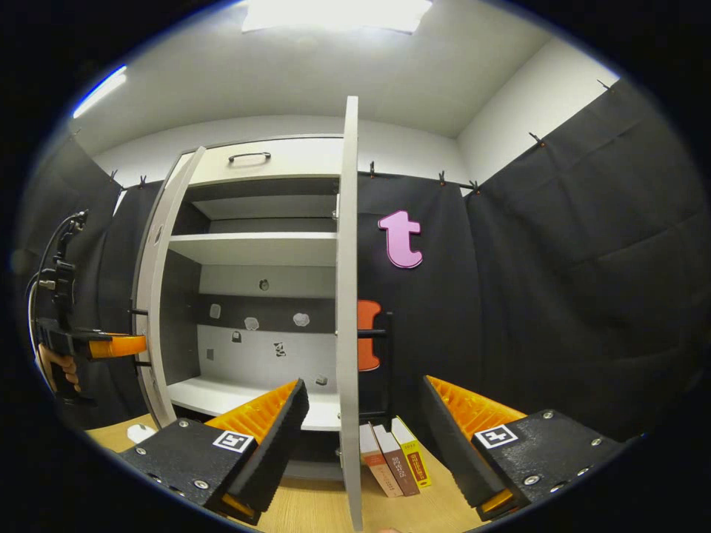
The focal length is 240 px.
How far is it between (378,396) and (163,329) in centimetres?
89.6

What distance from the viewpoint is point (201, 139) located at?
151.4cm

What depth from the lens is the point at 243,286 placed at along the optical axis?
789mm

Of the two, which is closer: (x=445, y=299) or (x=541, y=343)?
(x=541, y=343)

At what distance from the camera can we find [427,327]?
100.8 cm

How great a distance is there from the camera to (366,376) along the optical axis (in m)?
0.93

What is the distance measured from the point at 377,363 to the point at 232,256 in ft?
2.47

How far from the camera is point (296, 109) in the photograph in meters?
1.73

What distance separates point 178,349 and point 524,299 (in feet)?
4.37

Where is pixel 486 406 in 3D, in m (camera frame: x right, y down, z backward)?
(0.066, 0.080, -0.086)

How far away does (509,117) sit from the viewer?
1.23m

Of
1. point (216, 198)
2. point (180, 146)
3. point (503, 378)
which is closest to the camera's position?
point (216, 198)

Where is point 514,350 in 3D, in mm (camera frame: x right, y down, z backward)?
(696, 415, -813)

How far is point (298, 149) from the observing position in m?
0.56

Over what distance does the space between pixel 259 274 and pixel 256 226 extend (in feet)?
0.66

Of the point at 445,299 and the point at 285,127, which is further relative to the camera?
the point at 285,127

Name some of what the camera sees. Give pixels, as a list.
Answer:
- wooden floor (315,511)

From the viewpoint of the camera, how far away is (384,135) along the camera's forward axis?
6.287 ft
